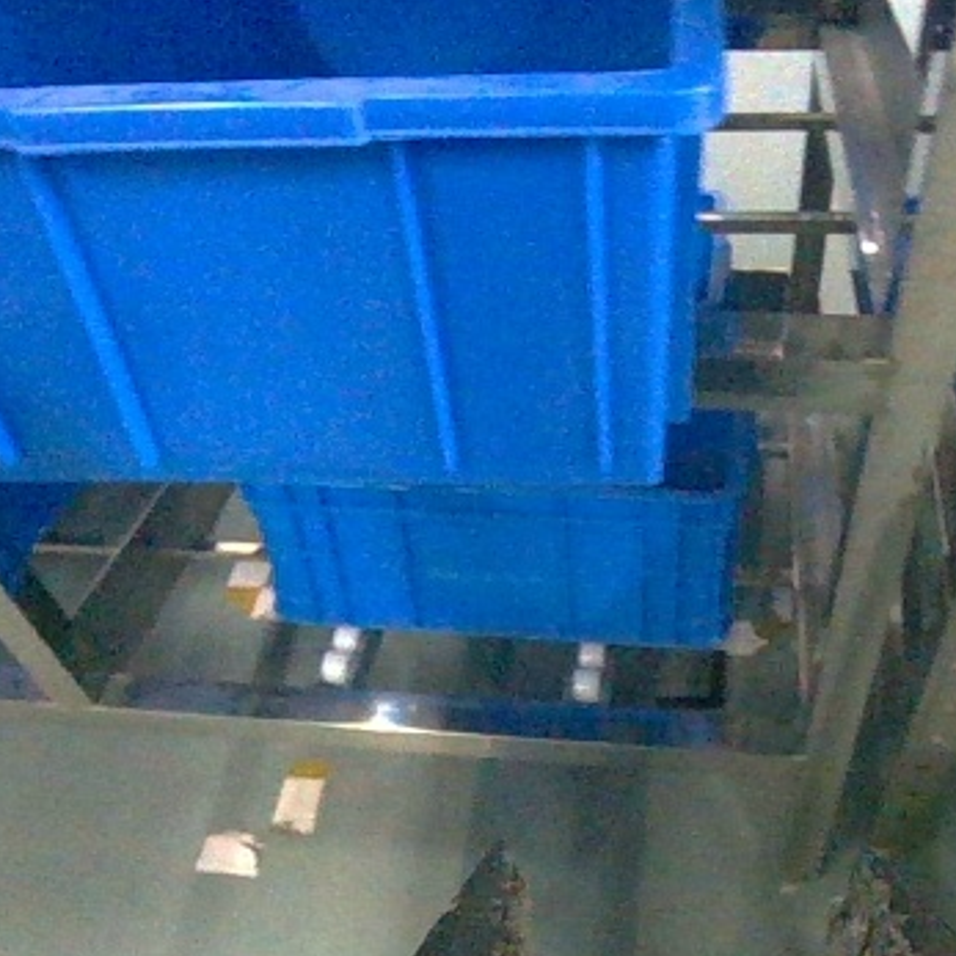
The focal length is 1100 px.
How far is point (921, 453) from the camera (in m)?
0.632
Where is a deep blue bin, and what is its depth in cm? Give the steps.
Location: (568, 566)
Edge pixels: (263, 530), (736, 530)
Apparent size = 736 - 263 = 473 px
Actual size ≈ 40.6 cm
Depth = focal length * actual size / apparent size = 1100 * 40.6 / 473 = 94.4 cm
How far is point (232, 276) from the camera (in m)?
0.416
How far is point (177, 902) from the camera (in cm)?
116.6
